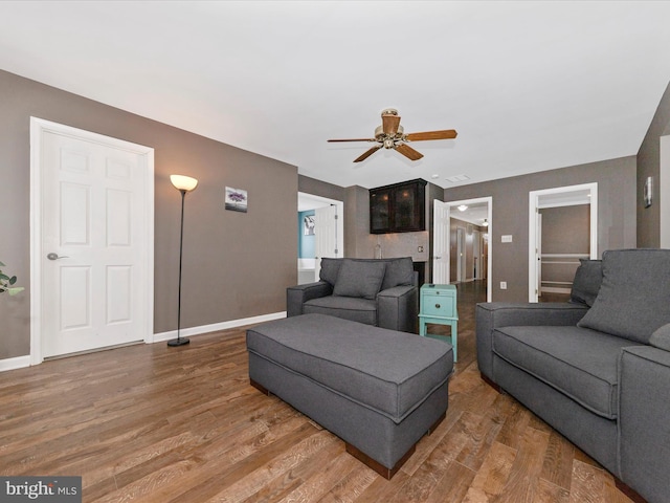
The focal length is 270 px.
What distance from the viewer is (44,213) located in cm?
233

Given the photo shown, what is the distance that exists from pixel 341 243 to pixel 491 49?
3.94 m

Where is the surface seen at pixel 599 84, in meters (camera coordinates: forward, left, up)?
(2.30, -2.26, 1.43)

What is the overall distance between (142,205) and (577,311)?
4000mm

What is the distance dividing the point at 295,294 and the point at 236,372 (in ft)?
3.37

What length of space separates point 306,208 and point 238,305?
13.0 feet

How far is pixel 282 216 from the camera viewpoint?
13.4 feet

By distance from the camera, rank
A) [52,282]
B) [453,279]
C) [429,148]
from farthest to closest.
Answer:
[453,279]
[429,148]
[52,282]

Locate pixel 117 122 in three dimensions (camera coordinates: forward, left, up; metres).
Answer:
(2.69, 2.17, 1.29)

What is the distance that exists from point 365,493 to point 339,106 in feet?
9.35

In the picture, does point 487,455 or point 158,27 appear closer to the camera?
point 487,455

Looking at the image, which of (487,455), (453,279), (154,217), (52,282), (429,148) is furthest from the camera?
(453,279)

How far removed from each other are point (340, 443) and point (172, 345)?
2.20 metres

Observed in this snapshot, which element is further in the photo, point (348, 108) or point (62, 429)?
point (348, 108)

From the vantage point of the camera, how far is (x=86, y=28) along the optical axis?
5.85 ft

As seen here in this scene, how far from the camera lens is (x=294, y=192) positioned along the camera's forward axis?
14.0ft

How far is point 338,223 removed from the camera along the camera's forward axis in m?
5.51

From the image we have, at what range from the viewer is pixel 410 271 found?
9.84ft

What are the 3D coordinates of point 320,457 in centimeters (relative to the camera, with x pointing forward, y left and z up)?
(125, 7, -95)

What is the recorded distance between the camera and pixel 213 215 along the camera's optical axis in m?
3.36

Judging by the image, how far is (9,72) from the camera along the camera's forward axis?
217 cm

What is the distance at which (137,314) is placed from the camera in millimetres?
2852

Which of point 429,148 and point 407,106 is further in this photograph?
point 429,148
